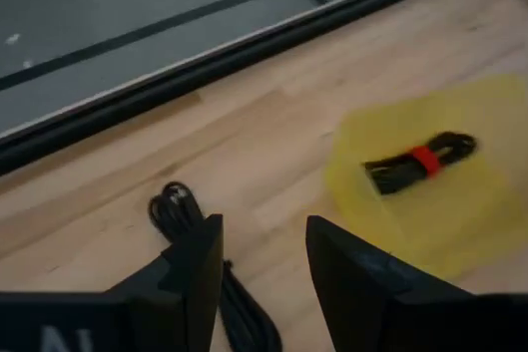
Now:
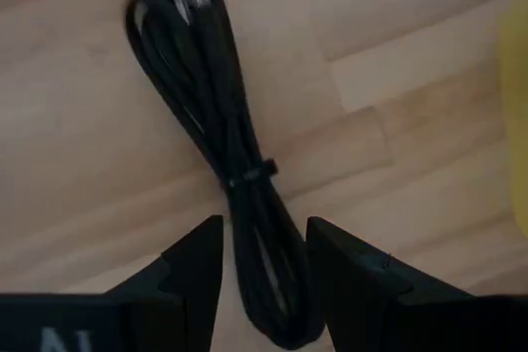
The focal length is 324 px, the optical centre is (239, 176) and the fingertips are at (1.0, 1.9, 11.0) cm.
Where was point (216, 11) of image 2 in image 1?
[189, 197]
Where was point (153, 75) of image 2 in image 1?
[161, 228]
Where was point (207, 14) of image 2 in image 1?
[186, 199]
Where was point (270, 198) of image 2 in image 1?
[234, 282]
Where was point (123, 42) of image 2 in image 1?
[147, 222]
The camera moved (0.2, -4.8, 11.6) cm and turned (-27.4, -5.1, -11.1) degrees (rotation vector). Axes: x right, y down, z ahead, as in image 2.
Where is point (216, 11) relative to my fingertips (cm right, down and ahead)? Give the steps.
In image 1: (189, 197)
Lens distortion: small
Without the rotation = (189, 197) rotated by (27.4, 5.1, 11.1) degrees = (228, 27)
Parallax in y = 27 − 11 = 16 px
Pixels from centre = 27 − 176 = -149 px
Depth = (focal length × move down − pixels from centre × move ahead) ÷ parallax = (324 × (-4.8) − (-149) × 11.6) ÷ 16 = (-1555.2 − (-1728.4)) ÷ 16 = 173.2 ÷ 16 = 10.8 cm
Right of the camera = (x − centre x) × depth ÷ focal length = (216 − 239) × 10.8 ÷ 324 = -0.8 cm
Down from the camera = (y − centre y) × depth ÷ focal length = (11 − 176) × 10.8 ÷ 324 = -5.5 cm
From the fingertips = (right, down, depth) − fingertips = (-0.8, -5.5, 10.8) − (1.0, 1.9, 11.0) = (-1.8, -7.4, -0.2) cm
Between the fingers? no
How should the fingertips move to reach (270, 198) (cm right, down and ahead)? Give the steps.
In image 1: (234, 282)
Lens distortion: small
Without the rotation = (234, 282) rotated by (27.4, 5.1, 11.1) degrees = (258, 124)
Parallax in y = 124 − 198 = -74 px
Pixels from centre = 124 − 176 = -52 px
Depth = (focal length × move down − pixels from centre × move ahead) ÷ parallax = (324 × (-4.8) − (-52) × 11.6) ÷ (-74) = (-1555.2 − (-603.2)) ÷ (-74) = -952 ÷ (-74) = 12.9 cm
Right of the camera = (x − centre x) × depth ÷ focal length = (270 − 239) × 12.9 ÷ 324 = 1.2 cm
Down from the camera = (y − centre y) × depth ÷ focal length = (198 − 176) × 12.9 ÷ 324 = 0.9 cm
From the fingertips = (right, down, depth) − fingertips = (1.2, 0.9, 12.9) − (1.0, 1.9, 11.0) = (0.2, -1.0, 1.9) cm
Between the fingers? no
